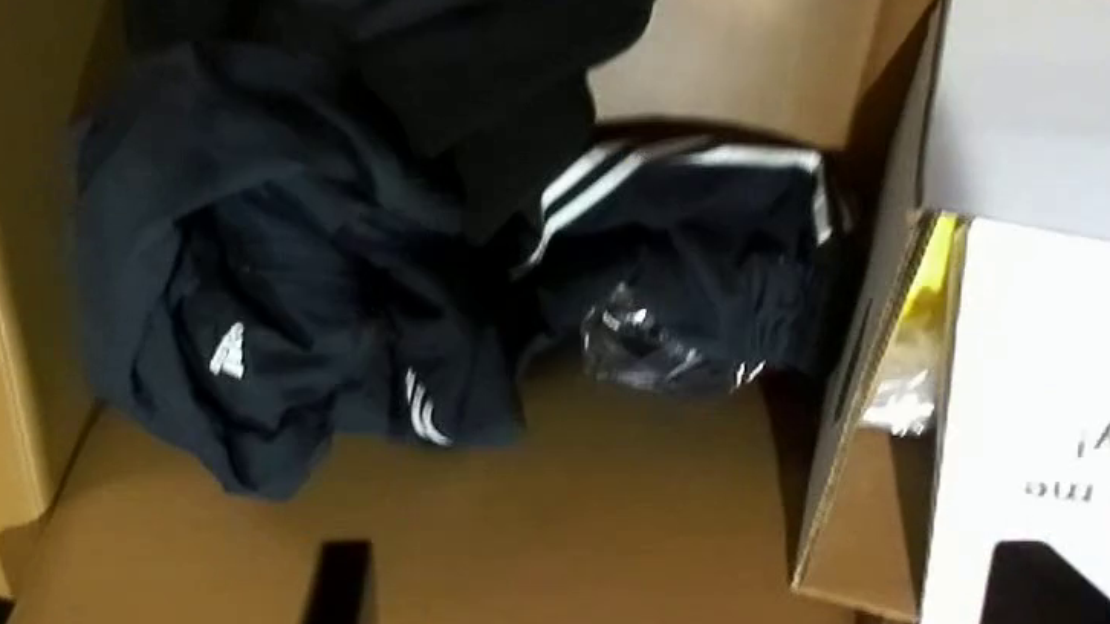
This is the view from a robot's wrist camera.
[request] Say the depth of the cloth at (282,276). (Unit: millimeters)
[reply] 637
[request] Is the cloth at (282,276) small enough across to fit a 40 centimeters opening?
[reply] yes
